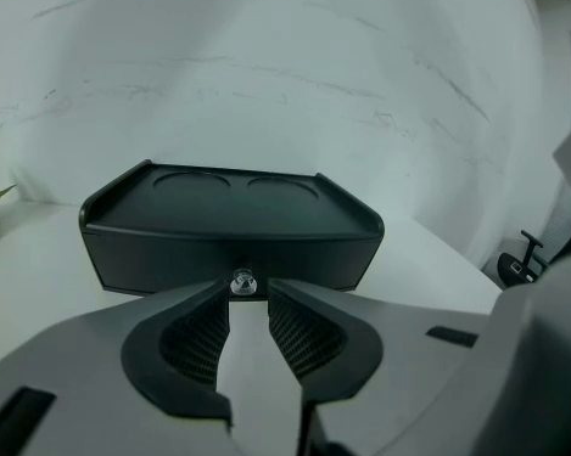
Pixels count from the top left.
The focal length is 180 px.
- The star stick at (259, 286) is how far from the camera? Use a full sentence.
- I can't see the star stick here.
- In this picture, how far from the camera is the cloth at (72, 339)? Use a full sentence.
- I don't see the cloth anywhere in the frame.
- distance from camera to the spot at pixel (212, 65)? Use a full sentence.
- Relative to the camera, the spot at pixel (212, 65) sits at a depth of 6.0 inches.
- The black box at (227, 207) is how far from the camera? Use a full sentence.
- In this image, the depth of the black box at (227, 207) is roughly 6.2 inches.
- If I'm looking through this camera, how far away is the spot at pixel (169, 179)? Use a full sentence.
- The range from the camera to the spot at pixel (169, 179) is 7.1 inches.
